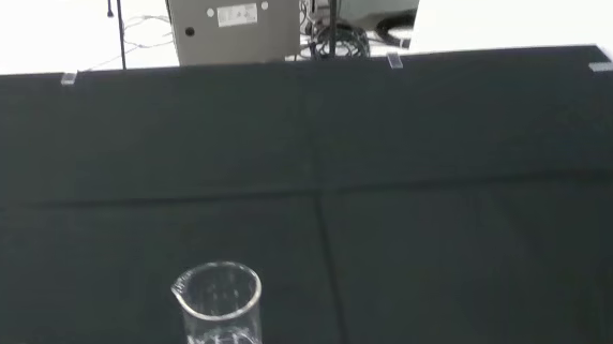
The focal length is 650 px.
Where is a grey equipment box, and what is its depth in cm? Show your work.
Position in the image: (229, 25)
Edge pixels: (174, 28), (298, 28)
Span in the image = 298 - 174 = 124 px
Real span ≈ 41.8 cm
Distance = focal length · real span / span in the image = 650 · 41.8 / 124 = 219.1 cm
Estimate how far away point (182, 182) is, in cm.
80.1
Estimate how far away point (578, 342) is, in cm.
61.1
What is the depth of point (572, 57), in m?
1.02
